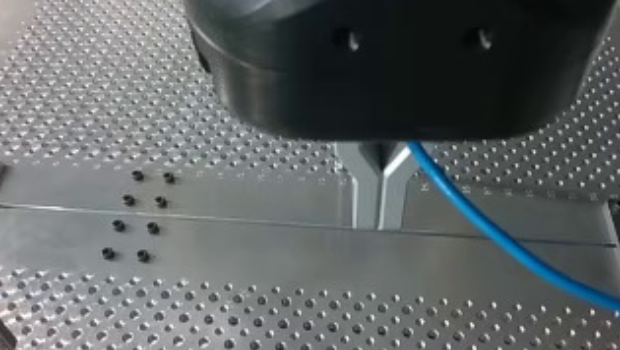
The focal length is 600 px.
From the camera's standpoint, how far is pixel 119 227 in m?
0.542

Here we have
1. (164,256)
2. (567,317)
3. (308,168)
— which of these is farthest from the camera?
(308,168)

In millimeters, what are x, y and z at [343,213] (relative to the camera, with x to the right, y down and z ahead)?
(31, 36, 552)

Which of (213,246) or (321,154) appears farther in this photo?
(321,154)

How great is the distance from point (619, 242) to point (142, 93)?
1.648ft

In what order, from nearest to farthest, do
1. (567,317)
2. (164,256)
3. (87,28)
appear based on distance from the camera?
(567,317), (164,256), (87,28)

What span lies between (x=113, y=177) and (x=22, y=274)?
0.120 m

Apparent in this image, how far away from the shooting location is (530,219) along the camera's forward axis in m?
0.546

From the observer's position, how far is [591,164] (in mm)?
589

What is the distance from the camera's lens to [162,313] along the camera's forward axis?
490 millimetres

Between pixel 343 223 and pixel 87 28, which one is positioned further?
pixel 87 28

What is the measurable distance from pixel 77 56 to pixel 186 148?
0.678 ft

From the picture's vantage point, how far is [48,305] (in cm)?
49.4

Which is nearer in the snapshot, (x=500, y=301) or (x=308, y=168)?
(x=500, y=301)

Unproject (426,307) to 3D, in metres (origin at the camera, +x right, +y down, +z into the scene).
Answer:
(0.096, 0.109, 0.487)

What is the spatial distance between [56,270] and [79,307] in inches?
1.82

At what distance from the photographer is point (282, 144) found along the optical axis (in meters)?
0.612

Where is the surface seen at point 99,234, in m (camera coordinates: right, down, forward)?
(-0.187, 0.054, 0.540)

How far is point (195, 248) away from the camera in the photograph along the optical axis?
52.9cm

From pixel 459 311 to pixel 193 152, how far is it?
0.300 metres

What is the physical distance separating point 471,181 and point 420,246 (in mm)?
96

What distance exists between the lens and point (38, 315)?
1.603 feet

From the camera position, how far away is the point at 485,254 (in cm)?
52.0
